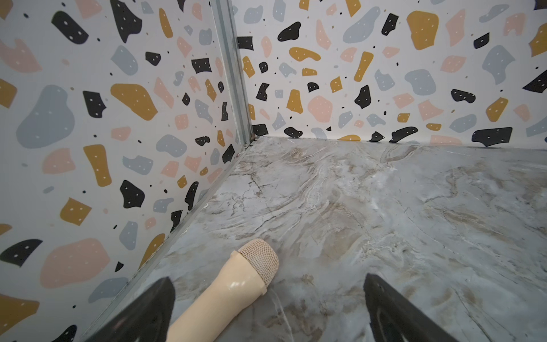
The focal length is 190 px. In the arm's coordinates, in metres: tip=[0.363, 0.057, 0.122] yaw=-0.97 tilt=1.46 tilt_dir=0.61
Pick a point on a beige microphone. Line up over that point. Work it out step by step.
Beige microphone: at (244, 278)
Where the gripper would land: below the image
Offset right in the image ≈ -0.032 m
Offset up in the image ≈ 0.046 m
Image right, in the arm's axes = (cos(yaw), sin(yaw)) = (cos(-0.97), sin(-0.97)) = (0.565, -0.825)
Image up, in the arm's axes = (-sin(yaw), cos(yaw)) = (0.825, 0.565)
Move = offset right × image right + offset up × image up = -0.032 × (0.565, -0.825) + 0.046 × (0.825, 0.565) = (0.020, 0.052) m
Target = tip + move = (0.363, 0.057) + (0.020, 0.052) = (0.383, 0.109) m
Distance to move = √(0.020² + 0.052²) = 0.056 m
Lined up to begin with (within 0.02 m)? 0.056 ≥ 0.02, so no
